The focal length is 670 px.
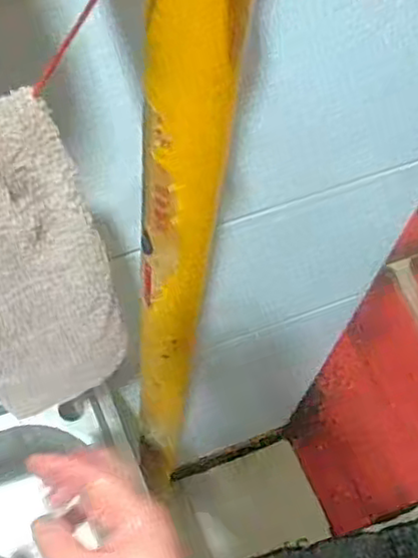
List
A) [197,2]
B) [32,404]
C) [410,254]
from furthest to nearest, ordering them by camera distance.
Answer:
[410,254] > [32,404] > [197,2]

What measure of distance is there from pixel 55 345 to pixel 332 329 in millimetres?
850

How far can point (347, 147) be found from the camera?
2.725 feet

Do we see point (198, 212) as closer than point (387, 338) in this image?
Yes

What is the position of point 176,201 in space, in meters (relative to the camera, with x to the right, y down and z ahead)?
(-0.020, -0.044, 0.397)

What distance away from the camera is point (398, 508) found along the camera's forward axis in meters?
1.587

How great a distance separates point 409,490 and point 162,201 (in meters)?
1.480

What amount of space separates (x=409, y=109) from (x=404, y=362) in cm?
120.1

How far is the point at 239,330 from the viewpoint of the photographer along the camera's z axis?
4.207 ft

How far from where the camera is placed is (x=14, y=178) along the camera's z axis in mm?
305

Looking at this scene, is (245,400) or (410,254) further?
(410,254)

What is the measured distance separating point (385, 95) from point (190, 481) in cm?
100.9

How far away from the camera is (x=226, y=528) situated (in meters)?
1.487

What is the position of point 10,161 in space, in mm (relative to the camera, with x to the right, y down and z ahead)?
(-88, -51, 297)

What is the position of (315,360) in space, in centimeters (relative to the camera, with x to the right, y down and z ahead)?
(19.4, 15.4, 126.0)

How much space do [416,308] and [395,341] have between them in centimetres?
10.3

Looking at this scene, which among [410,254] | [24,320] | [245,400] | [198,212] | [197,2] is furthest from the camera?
[410,254]

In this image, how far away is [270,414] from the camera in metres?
1.329

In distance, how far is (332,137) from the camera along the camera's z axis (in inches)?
32.79

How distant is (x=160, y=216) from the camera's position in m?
0.414

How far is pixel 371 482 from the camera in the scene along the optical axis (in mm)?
1659

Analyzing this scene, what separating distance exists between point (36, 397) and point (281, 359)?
32.98 inches
